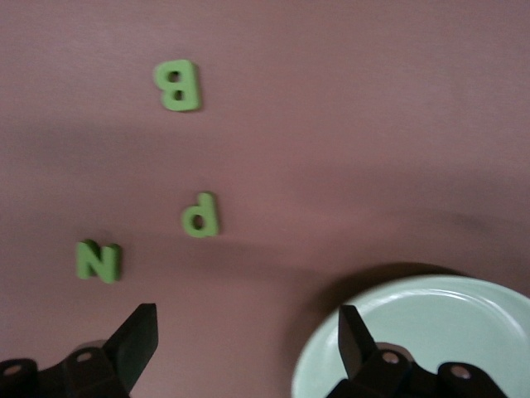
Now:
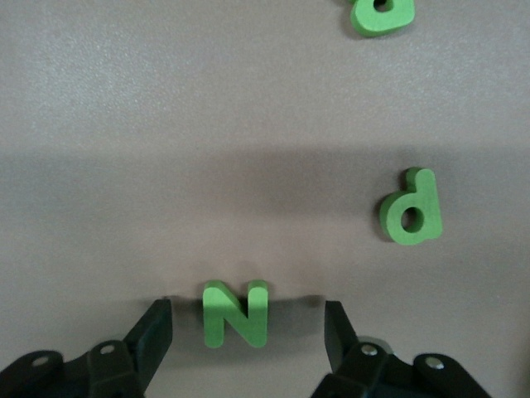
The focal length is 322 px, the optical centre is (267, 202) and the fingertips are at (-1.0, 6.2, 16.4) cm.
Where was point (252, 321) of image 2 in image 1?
[106, 267]
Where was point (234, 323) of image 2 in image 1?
[95, 267]
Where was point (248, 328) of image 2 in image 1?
[103, 271]
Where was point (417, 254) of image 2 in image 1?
[201, 243]
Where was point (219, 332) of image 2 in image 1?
[86, 271]
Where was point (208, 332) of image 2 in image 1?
[80, 269]
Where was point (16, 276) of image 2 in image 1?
out of view
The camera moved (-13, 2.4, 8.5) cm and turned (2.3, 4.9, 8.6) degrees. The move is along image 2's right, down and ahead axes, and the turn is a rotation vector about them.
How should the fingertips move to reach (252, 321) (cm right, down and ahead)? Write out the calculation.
In image 1: (106, 267)
Lens distortion: small
Without the rotation = (106, 267) rotated by (-2.3, -4.9, -8.6) degrees = (82, 311)
Disparity in x = 82 - 252 = -170 px
Pixels from centre = 82 - 267 = -185 px
Depth = (focal length * move right - pixels from centre * move ahead) / disparity = (322 * (-13) - (-185) * 8.5) / (-170) = (-4186 - (-1572.5)) / (-170) = -2613.5 / (-170) = 15.4 cm
Right of the camera = (x - centre x) * depth / focal length = (252 - 267) * 15.4 / 322 = -0.7 cm
Down from the camera = (y - centre y) * depth / focal length = (321 - 202) * 15.4 / 322 = 5.7 cm
Offset = (right, down, depth) - fingertips = (-0.7, 5.7, 15.4) - (-1.0, 6.2, 16.4) = (0.3, -0.5, -1.0) cm
Between the fingers? yes
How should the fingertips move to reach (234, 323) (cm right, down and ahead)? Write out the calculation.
In image 1: (95, 267)
Lens distortion: small
Without the rotation = (95, 267) rotated by (-2.3, -4.9, -8.6) degrees = (69, 313)
Disparity in x = 69 - 234 = -165 px
Pixels from centre = 69 - 267 = -198 px
Depth = (focal length * move right - pixels from centre * move ahead) / disparity = (322 * (-13) - (-198) * 8.5) / (-165) = (-4186 - (-1683)) / (-165) = -2503 / (-165) = 15.2 cm
Right of the camera = (x - centre x) * depth / focal length = (234 - 267) * 15.2 / 322 = -1.6 cm
Down from the camera = (y - centre y) * depth / focal length = (323 - 202) * 15.2 / 322 = 5.7 cm
Offset = (right, down, depth) - fingertips = (-1.6, 5.7, 15.2) - (-1.0, 6.2, 16.4) = (-0.6, -0.5, -1.2) cm
Between the fingers? yes
